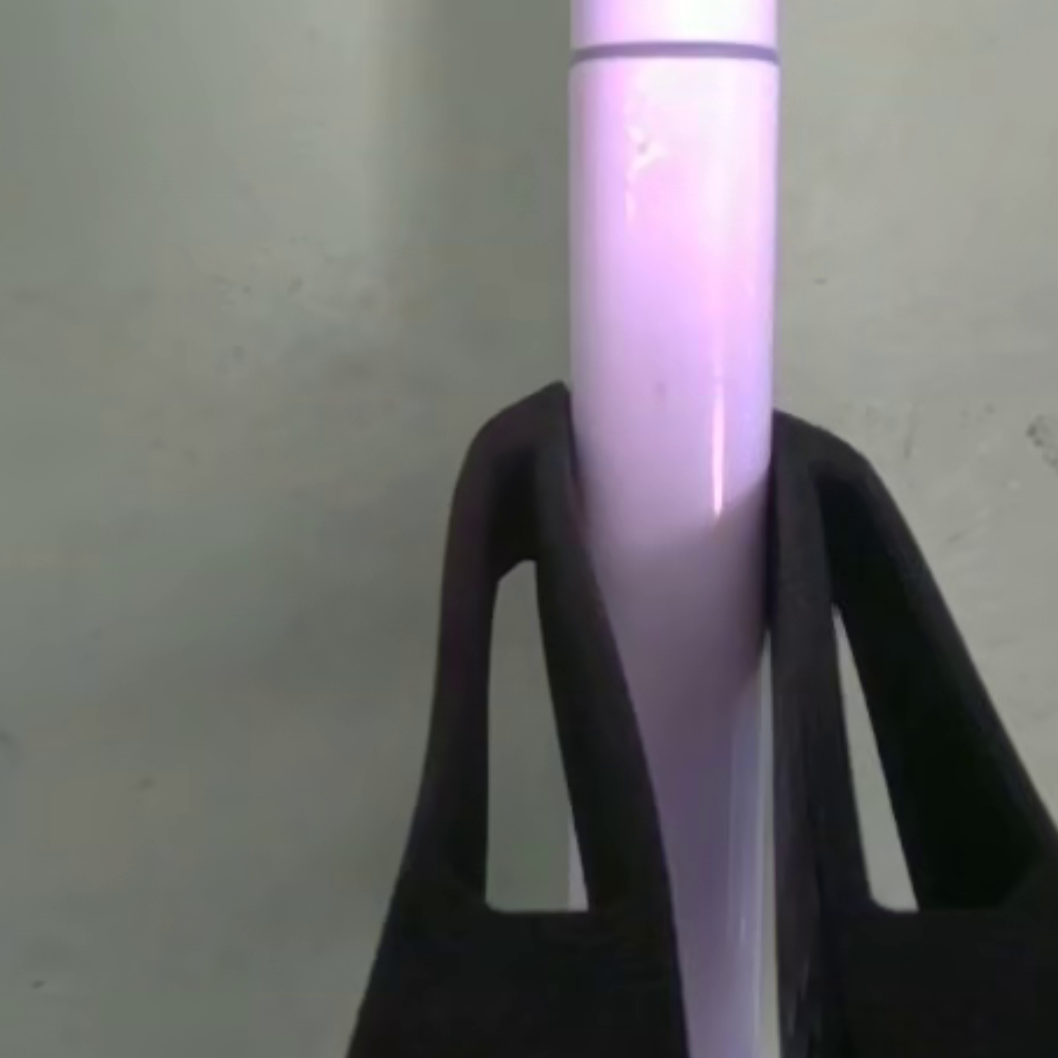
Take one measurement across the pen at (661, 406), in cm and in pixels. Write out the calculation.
True span ≈ 1.9 cm
Opposite edges: (575, 406), (771, 406)
Span in pixels = 771 − 575 = 196 px
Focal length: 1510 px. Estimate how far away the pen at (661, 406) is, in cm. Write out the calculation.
Depth = focal length × true span / span in pixels = 1510 × 1.9 / 196 = 14.6 cm
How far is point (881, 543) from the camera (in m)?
0.14
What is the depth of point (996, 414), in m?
0.15
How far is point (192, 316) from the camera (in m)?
0.15
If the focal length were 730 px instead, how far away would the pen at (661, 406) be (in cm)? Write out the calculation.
Depth = focal length × true span / span in pixels = 730 × 1.9 / 196 = 7.1 cm
